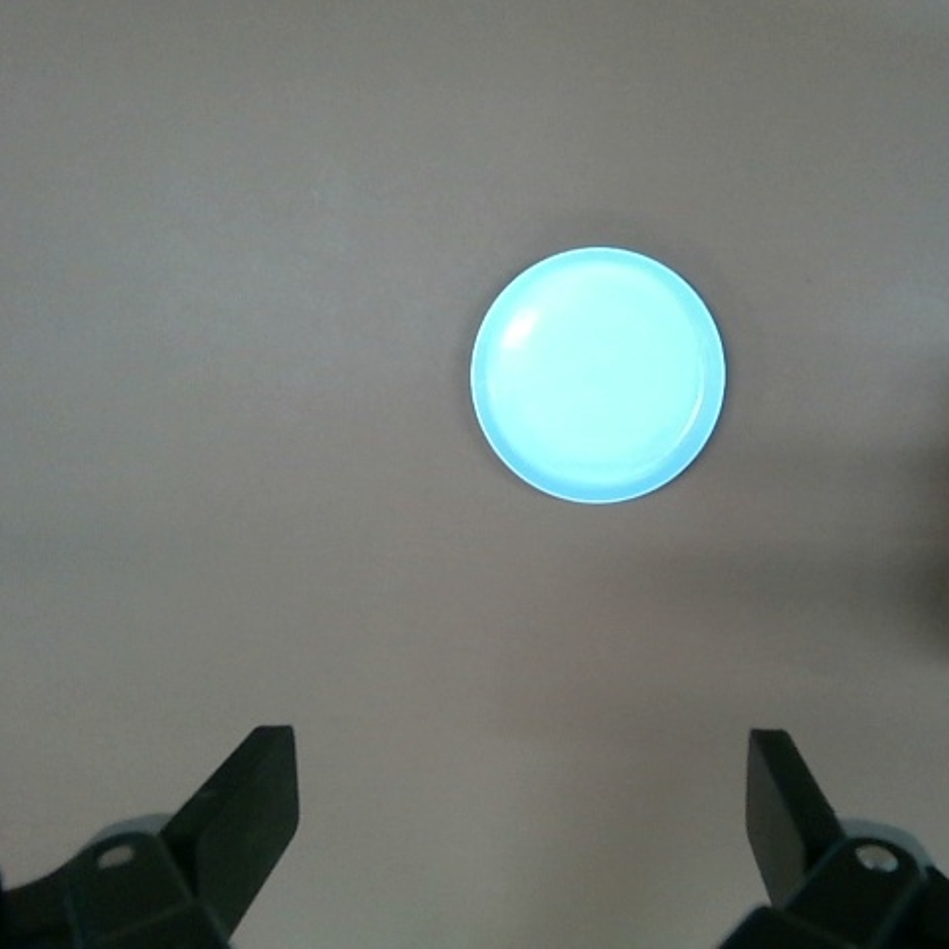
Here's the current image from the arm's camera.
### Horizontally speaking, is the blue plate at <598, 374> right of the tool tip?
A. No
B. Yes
B

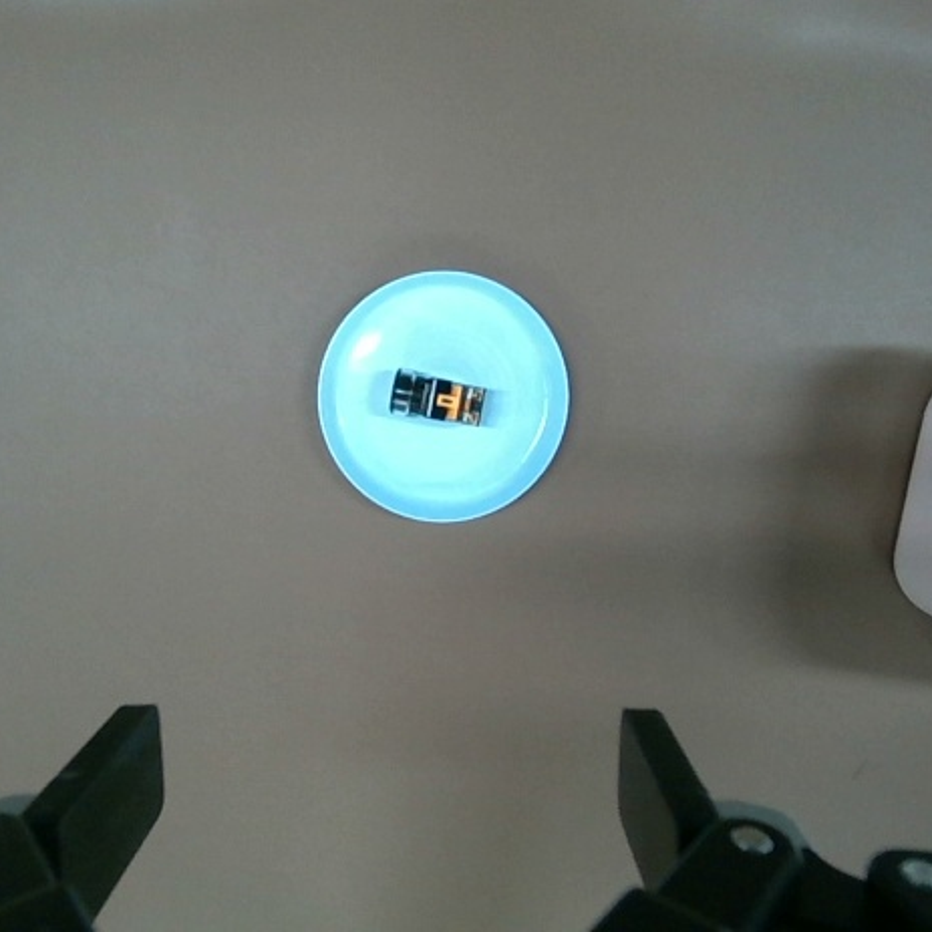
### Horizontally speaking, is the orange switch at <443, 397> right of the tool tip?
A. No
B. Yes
B

